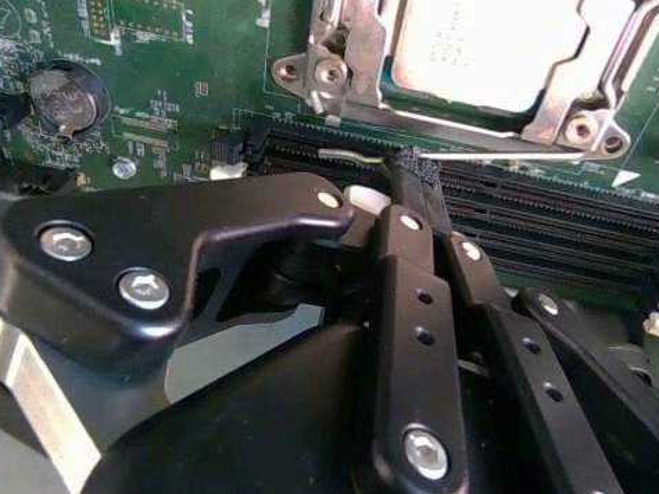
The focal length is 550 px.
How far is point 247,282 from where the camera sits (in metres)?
0.109

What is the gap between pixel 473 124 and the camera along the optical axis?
0.150 m

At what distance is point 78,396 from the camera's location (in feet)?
0.227

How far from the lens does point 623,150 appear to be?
15.0 centimetres

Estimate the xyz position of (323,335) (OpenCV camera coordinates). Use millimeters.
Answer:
(-1, 14, 87)

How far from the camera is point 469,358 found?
0.331ft

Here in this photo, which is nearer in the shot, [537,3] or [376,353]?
[376,353]

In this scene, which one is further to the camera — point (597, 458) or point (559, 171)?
point (559, 171)

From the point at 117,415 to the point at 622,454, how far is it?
0.081 meters

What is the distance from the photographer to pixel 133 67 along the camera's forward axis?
16.2cm

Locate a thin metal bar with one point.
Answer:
(505, 156)

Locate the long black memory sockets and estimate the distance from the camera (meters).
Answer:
(558, 222), 0.168 meters

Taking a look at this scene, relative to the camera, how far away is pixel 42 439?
73 millimetres

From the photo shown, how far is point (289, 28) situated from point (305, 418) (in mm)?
110

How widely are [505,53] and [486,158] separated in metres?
0.035

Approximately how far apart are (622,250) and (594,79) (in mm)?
64

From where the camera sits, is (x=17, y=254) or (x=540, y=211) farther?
(x=540, y=211)

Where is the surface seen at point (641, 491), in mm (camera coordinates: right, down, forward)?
(50, 39, 86)

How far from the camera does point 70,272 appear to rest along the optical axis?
2.81 inches
